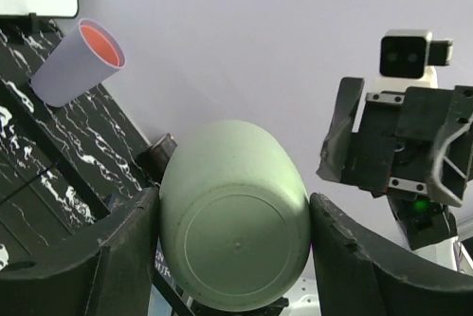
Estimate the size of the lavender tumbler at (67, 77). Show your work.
Physical size ~ 14.3 cm
Opposite edges: (44, 101), (110, 35)
Size in the image = sqrt((110 - 44)**2 + (101 - 35)**2) = 93 px
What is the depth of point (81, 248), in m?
0.085
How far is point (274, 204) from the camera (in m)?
0.126
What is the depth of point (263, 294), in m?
0.133
